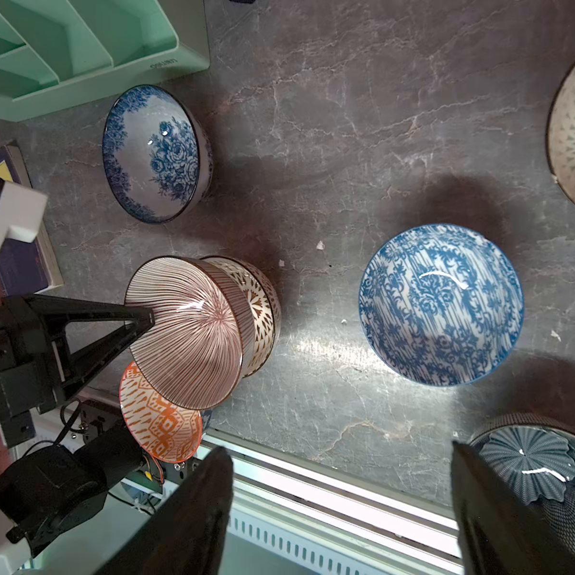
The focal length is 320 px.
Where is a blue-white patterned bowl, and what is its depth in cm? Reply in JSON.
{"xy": [439, 296], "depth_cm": 28.7}
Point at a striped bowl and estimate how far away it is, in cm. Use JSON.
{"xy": [193, 354], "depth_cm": 29.0}
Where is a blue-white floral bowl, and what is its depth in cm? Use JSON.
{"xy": [158, 164], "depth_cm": 35.2}
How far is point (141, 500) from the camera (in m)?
0.48
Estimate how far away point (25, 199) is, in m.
0.19
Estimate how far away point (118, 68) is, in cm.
31.5
